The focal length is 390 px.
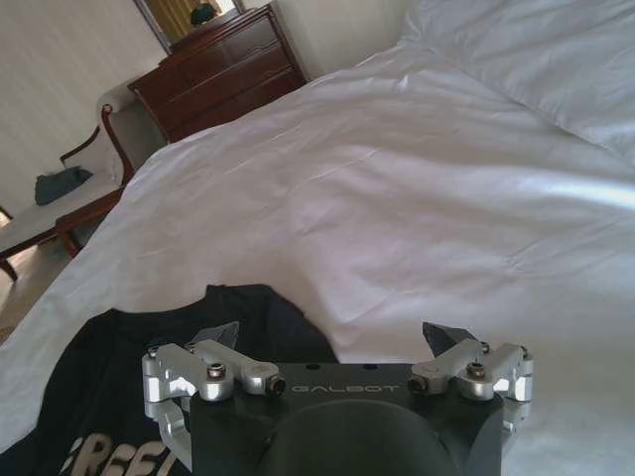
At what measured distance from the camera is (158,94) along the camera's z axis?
2789 mm

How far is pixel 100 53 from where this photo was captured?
304.9 cm

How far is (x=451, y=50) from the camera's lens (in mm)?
844

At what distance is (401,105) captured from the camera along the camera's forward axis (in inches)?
30.91

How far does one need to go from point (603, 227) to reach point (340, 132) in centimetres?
54.2

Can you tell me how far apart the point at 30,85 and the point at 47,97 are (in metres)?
0.139

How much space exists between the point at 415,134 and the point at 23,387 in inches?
28.81

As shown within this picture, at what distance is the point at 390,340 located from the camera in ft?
1.232

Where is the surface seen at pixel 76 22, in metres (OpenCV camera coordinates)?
(-1.791, -1.674, 2.926)

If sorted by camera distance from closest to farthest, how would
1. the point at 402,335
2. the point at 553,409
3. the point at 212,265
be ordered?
1. the point at 553,409
2. the point at 402,335
3. the point at 212,265

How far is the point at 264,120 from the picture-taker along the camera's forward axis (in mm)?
1181

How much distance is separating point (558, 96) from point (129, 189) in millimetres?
1226

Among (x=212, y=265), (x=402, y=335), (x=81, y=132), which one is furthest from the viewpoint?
(x=81, y=132)

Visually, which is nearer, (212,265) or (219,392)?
(219,392)

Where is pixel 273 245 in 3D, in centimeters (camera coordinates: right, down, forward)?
(-6.0, 0.5, 59.3)

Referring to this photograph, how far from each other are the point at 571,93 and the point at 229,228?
21.39 inches

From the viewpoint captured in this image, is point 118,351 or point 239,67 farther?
point 239,67

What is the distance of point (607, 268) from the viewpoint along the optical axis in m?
0.323

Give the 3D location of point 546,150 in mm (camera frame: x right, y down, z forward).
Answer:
(281, -111, 464)

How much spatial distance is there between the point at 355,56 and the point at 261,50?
83.5cm

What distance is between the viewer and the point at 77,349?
516mm

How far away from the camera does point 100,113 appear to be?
2.591 m

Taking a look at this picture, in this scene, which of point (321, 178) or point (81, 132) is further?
point (81, 132)
